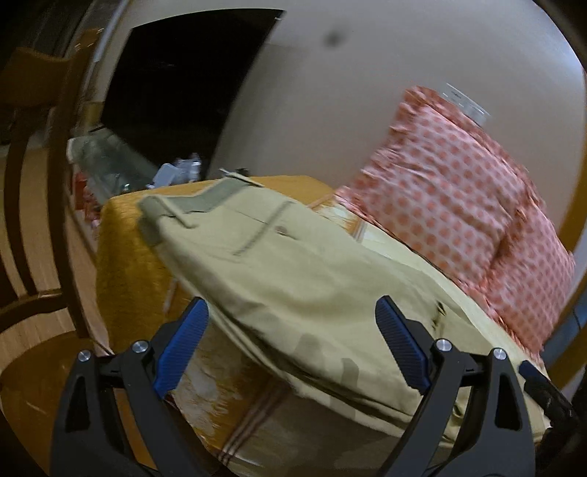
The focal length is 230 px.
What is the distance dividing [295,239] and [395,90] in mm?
650

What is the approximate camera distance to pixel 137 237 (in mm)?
166

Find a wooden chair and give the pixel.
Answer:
(33,184)

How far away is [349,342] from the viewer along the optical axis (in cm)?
15.3

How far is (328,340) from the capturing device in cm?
13.7

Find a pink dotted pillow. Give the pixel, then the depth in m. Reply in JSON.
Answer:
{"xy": [459, 206], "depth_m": 0.460}

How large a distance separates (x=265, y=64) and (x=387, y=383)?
968 mm

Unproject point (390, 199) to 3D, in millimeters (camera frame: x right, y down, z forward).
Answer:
(245, -103, 519)

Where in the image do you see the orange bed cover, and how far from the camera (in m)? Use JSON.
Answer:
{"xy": [125, 264], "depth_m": 0.181}

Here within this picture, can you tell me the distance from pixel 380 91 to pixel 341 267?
646 millimetres

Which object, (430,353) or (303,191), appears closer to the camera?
(430,353)

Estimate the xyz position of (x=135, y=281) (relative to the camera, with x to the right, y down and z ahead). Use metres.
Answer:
(-0.145, 0.038, 0.170)

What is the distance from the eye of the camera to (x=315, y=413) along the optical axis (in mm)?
127

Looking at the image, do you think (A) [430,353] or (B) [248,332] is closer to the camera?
(A) [430,353]

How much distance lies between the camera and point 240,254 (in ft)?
0.590

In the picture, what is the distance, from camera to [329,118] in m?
0.652

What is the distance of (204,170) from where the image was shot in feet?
2.296

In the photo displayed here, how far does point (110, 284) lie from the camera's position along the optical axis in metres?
0.214

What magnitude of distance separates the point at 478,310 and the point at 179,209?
0.638 metres

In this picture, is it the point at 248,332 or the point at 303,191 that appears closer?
the point at 248,332
